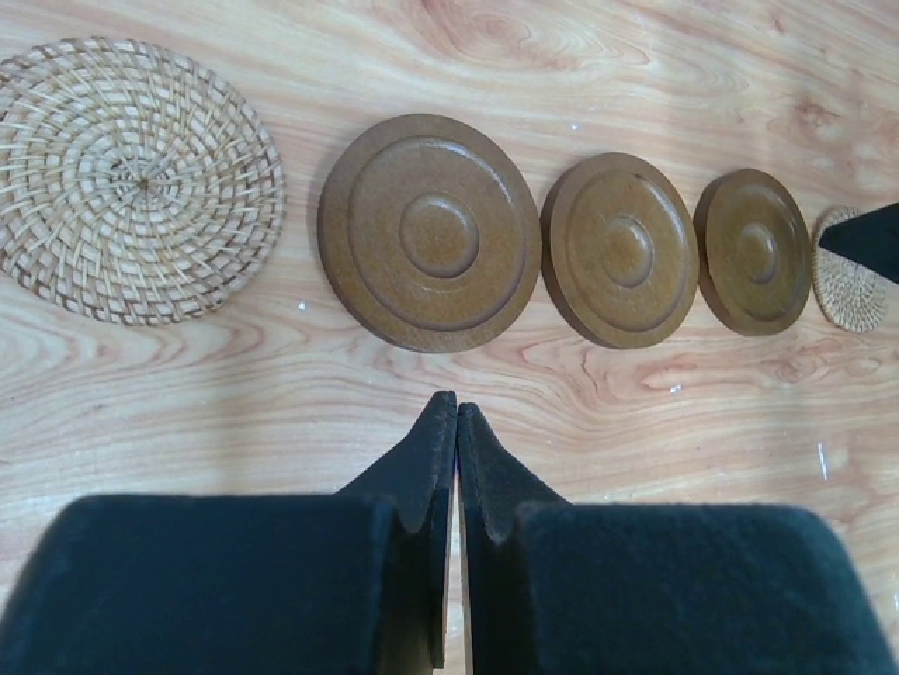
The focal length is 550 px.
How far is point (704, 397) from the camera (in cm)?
33.8
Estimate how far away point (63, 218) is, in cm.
19.1
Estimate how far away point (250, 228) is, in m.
0.22
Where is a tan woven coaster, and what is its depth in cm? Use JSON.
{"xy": [142, 179], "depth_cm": 20.3}
